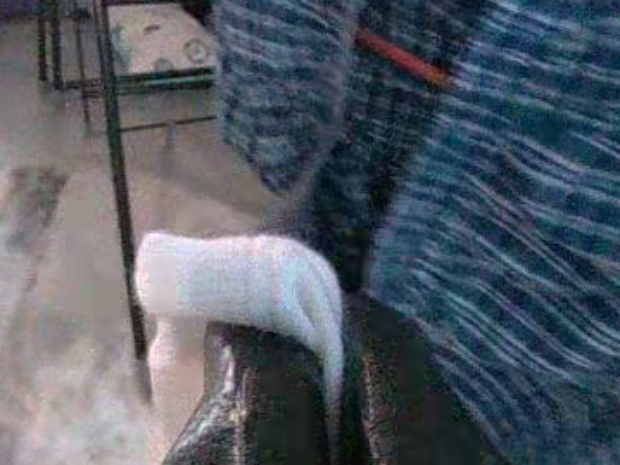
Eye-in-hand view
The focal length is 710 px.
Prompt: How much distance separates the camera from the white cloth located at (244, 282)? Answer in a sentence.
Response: The picture puts the white cloth located at (244, 282) at a depth of 7.6 centimeters.

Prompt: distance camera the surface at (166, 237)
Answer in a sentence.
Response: The distance from the camera to the surface at (166, 237) is 8.7 centimeters.

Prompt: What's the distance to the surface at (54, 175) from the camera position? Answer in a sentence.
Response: From where the picture was taken, the surface at (54, 175) is about 110.9 centimeters away.

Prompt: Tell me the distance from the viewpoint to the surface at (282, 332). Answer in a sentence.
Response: The surface at (282, 332) is at a depth of 7.4 centimeters.

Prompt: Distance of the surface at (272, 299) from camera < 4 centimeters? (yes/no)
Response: No

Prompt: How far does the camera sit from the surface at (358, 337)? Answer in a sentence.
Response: The surface at (358, 337) appears at a camera distance of 7.6 centimeters.

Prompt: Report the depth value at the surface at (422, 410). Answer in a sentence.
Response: Seen from the camera, the surface at (422, 410) lies at a depth of 6.6 centimeters.

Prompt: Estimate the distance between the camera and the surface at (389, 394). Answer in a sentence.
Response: The distance from the camera to the surface at (389, 394) is 6.7 centimeters.

